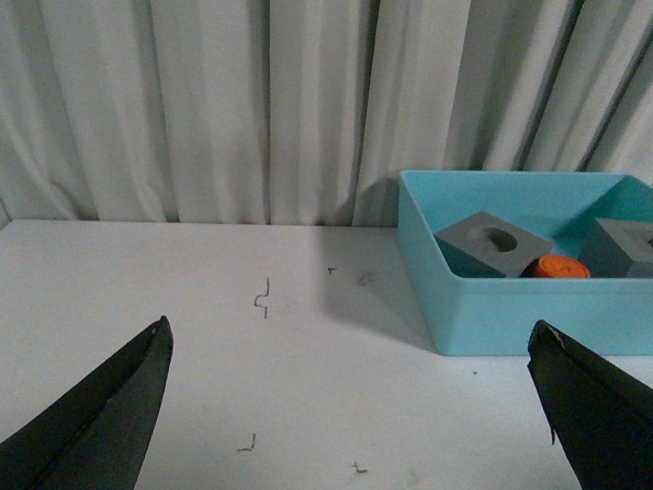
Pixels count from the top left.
Query: Is the separation between the cubes at [492, 245] and the tool tip below 0.9 m?
Result: yes
